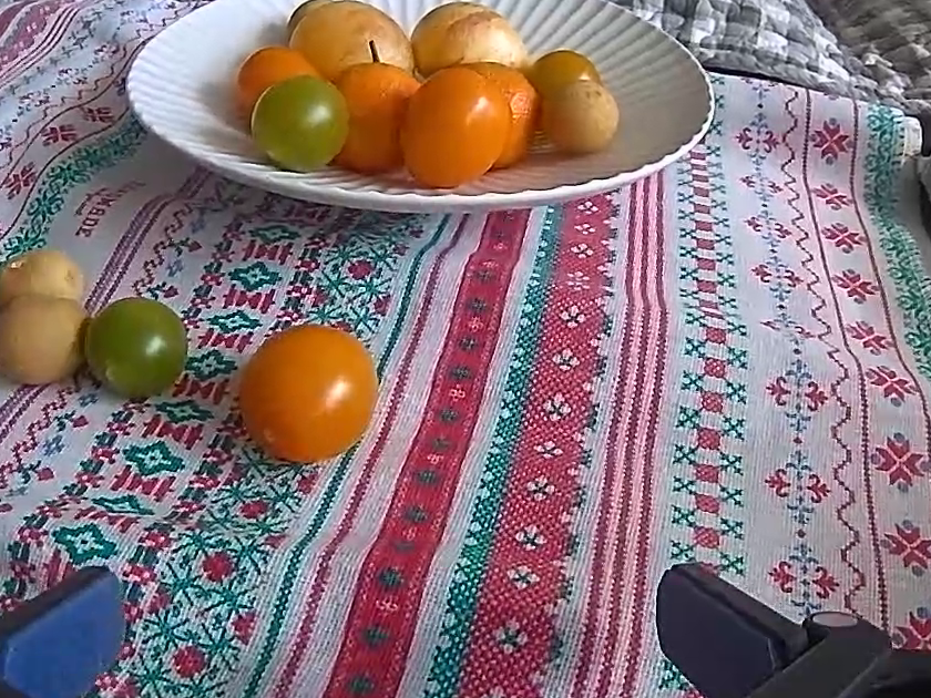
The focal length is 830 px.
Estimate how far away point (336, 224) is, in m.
0.260
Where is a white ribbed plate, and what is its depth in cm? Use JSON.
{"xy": [184, 74], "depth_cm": 28.8}
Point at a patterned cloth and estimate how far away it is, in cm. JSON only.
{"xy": [425, 609], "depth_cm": 16.7}
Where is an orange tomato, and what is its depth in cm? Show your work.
Pixel: (307, 390)
Endpoints: (242, 416), (374, 372)
Apparent size = sqrt((374 - 242)^2 + (416 - 372)^2) = 139 px
Real size: about 3.3 cm
Depth = focal length * real size / apparent size = 830 * 3.3 / 139 = 19.7 cm
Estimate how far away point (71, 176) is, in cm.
28.2
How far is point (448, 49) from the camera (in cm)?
27.6
